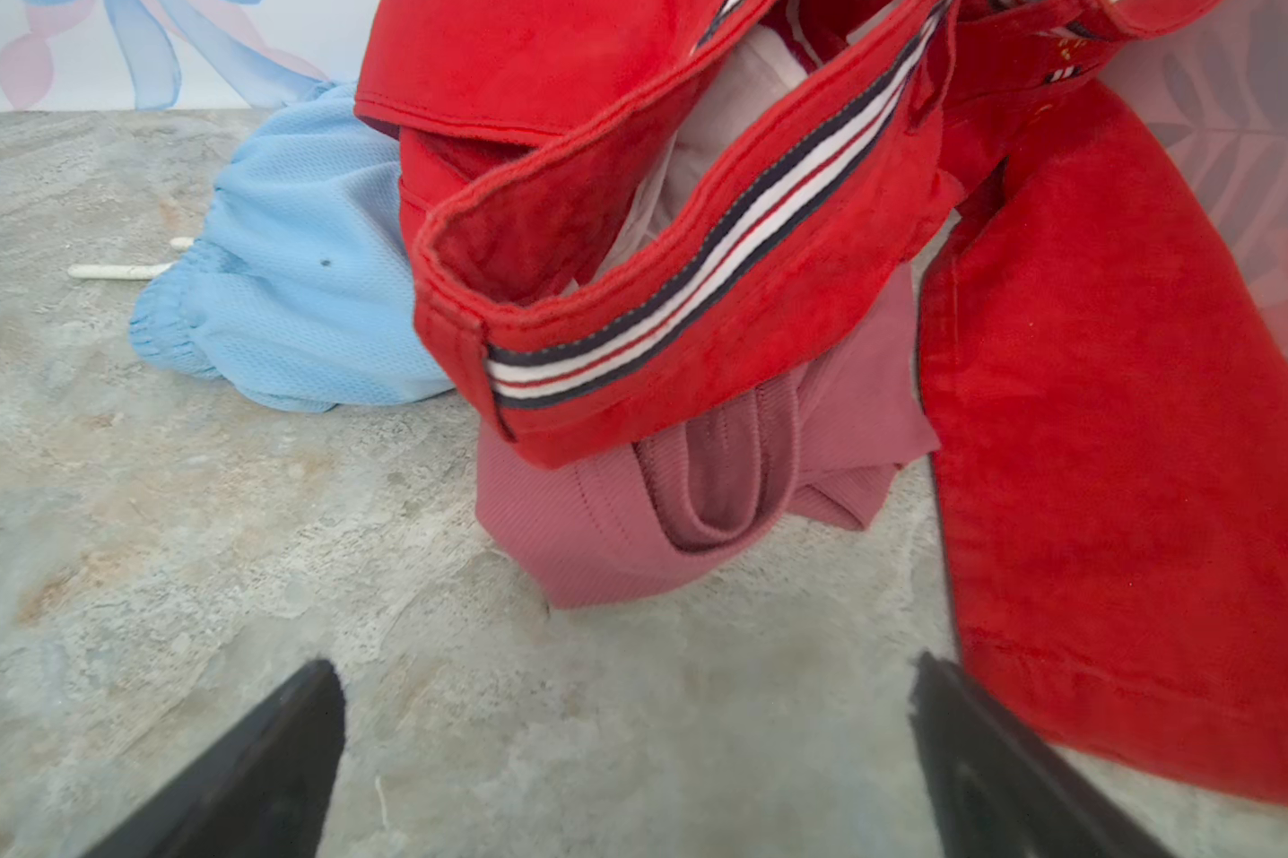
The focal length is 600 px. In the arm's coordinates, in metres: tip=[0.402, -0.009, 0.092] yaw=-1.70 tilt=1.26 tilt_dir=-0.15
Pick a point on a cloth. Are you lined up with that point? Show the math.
Cloth: at (624, 524)
Going straight down, the gripper lands at: (610, 812)
Gap right in the picture ≈ 0.001 m
Gap up in the picture ≈ 0.041 m
Picture right, in the arm's axes = (cos(yaw), sin(yaw)) = (cos(-1.70), sin(-1.70)) = (-0.129, -0.992)
Picture up, in the arm's axes = (-sin(yaw), cos(yaw)) = (0.992, -0.129)
Move = gap right × picture right + gap up × picture up = 0.001 × (-0.129, -0.992) + 0.041 × (0.992, -0.129) = (0.041, -0.006) m
Target = tip + move = (0.402, -0.009) + (0.041, -0.006) = (0.443, -0.015) m
Distance to move = √(0.041² + (-0.006)²) = 0.041 m
Lined up (within 0.02 m)? 0.041 ≥ 0.02, so no
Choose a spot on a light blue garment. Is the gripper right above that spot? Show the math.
Light blue garment: at (277, 307)
Going straight down, the gripper lands at: (610, 812)
Gap right in the picture ≈ -0.115 m
Gap up in the picture ≈ 0.123 m
Picture right, in the arm's axes = (cos(yaw), sin(yaw)) = (cos(-1.70), sin(-1.70)) = (-0.129, -0.992)
Picture up, in the arm's axes = (-sin(yaw), cos(yaw)) = (0.992, -0.129)
Move = gap right × picture right + gap up × picture up = -0.115 × (-0.129, -0.992) + 0.123 × (0.992, -0.129) = (0.137, 0.098) m
Target = tip + move = (0.402, -0.009) + (0.137, 0.098) = (0.539, 0.089) m
Distance to move = √(0.137² + 0.098²) = 0.168 m
Lined up (within 0.02 m)? 0.168 ≥ 0.02, so no
